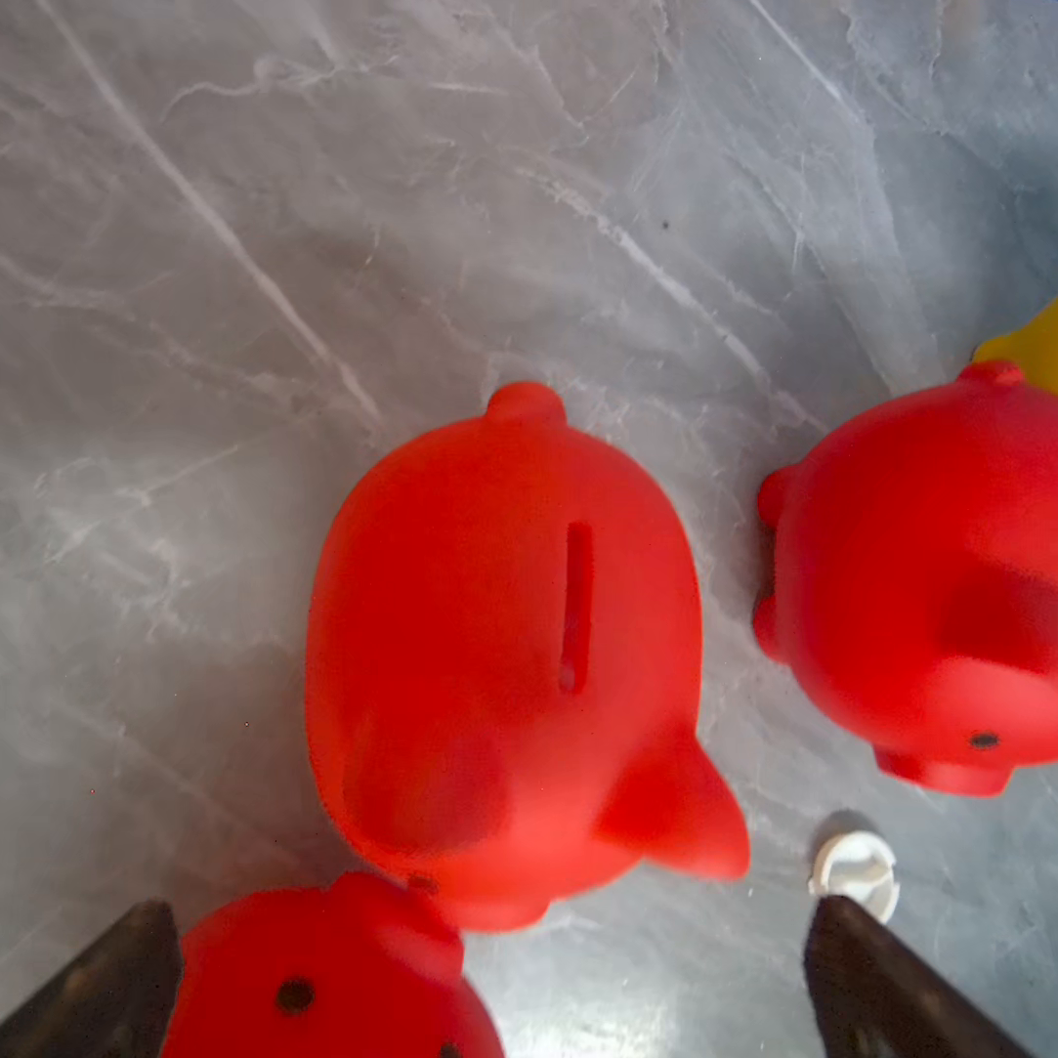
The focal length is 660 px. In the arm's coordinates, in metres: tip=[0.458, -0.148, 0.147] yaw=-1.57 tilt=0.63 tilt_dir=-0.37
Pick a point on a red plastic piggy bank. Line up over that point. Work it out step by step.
Red plastic piggy bank: pixel (333, 1043)
Spot straight below the gripper: (454, 860)
Offset right in the picture ≈ -0.021 m
Offset up in the picture ≈ -0.035 m
Picture right, in the arm's axes = (cos(yaw), sin(yaw)) = (cos(-1.57), sin(-1.57)) = (0.001, -1.000)
Picture up, in the arm's axes = (-sin(yaw), cos(yaw)) = (1.000, 0.001)
Move = offset right × picture right + offset up × picture up = -0.021 × (0.001, -1.000) + (-0.035) × (1.000, 0.001) = (-0.035, 0.021) m
Target = tip + move = (0.458, -0.148) + (-0.035, 0.021) = (0.423, -0.127) m
Length of the move = √((-0.035)² + 0.021²) = 0.041 m
Lined up before moving (within 0.02 m)? 0.041 ≥ 0.02, so no
